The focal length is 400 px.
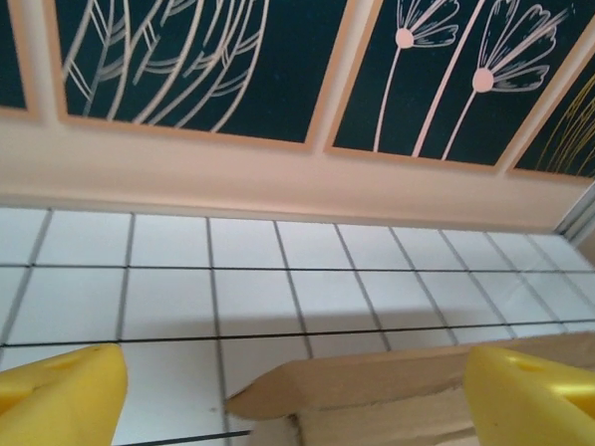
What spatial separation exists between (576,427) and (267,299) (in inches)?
16.89

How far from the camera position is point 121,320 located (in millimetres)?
407

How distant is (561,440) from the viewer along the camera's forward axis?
0.06 metres

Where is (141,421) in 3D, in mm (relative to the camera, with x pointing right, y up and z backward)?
(-136, -173, -339)

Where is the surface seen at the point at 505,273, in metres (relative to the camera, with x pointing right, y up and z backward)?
(0.339, -0.082, -0.646)

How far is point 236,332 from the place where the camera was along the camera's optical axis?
17.04 inches

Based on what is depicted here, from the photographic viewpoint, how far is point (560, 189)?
766 millimetres

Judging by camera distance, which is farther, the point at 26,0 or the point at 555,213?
the point at 555,213

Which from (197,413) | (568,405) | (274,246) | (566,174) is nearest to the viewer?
(568,405)

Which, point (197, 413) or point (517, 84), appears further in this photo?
point (517, 84)

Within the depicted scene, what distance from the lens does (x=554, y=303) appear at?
61.9 cm

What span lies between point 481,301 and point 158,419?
460 millimetres

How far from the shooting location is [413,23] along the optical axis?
490mm

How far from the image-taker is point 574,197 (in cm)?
79.2

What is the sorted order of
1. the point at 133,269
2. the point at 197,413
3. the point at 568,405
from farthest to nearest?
the point at 133,269 → the point at 197,413 → the point at 568,405

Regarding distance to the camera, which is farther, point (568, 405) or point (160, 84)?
point (160, 84)

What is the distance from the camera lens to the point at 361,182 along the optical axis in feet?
2.10

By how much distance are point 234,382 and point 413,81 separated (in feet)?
1.46

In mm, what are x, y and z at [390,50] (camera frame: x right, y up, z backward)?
(119, 222, -506)

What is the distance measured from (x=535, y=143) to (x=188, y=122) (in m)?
0.57

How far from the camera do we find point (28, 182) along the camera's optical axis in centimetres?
50.9

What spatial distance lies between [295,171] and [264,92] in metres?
0.14
